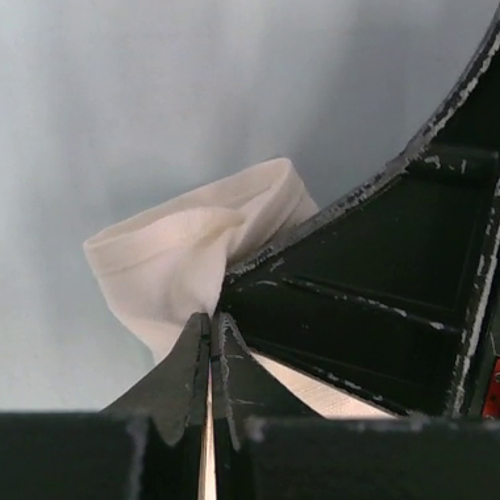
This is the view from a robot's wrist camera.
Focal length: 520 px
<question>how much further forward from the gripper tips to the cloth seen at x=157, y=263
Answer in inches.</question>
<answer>0.8in</answer>
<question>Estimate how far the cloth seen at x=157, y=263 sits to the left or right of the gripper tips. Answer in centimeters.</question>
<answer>1.6cm left</answer>
